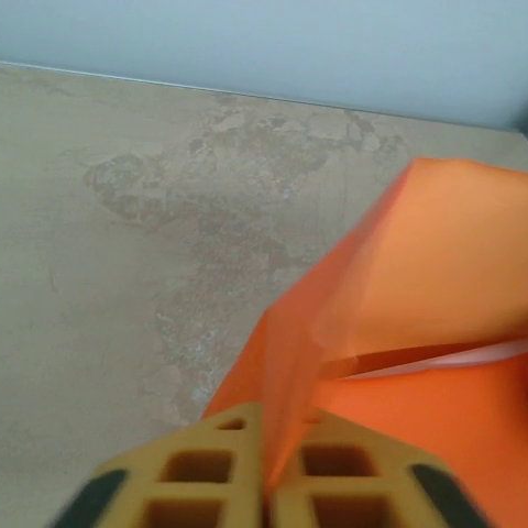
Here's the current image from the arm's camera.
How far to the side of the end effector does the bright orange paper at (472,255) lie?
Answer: Right by 6.0 centimetres
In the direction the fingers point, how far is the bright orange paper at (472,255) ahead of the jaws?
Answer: 4.4 centimetres
